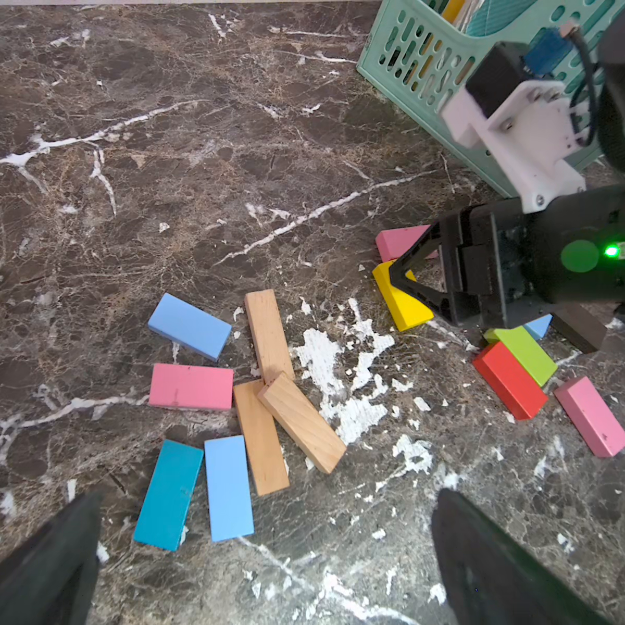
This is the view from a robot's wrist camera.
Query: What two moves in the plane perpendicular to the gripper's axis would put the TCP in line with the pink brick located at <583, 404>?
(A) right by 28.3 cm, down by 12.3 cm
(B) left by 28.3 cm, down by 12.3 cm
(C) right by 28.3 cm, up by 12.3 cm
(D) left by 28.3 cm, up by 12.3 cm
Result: (A) right by 28.3 cm, down by 12.3 cm
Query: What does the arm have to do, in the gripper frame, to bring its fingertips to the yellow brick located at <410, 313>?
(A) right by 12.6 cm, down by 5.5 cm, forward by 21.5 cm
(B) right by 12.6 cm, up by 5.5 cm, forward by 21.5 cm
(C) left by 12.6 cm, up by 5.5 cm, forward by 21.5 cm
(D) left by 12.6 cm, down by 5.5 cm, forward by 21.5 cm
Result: (A) right by 12.6 cm, down by 5.5 cm, forward by 21.5 cm
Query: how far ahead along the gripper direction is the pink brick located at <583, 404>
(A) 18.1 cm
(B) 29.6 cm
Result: (A) 18.1 cm
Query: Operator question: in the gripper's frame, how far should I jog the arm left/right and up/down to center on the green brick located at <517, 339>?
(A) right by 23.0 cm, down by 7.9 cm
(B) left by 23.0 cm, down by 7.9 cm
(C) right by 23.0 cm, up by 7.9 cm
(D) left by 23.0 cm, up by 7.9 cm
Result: (A) right by 23.0 cm, down by 7.9 cm
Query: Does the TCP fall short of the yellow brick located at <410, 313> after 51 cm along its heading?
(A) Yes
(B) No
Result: (B) No
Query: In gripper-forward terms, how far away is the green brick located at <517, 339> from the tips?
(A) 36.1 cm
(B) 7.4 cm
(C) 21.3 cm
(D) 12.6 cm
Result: (C) 21.3 cm
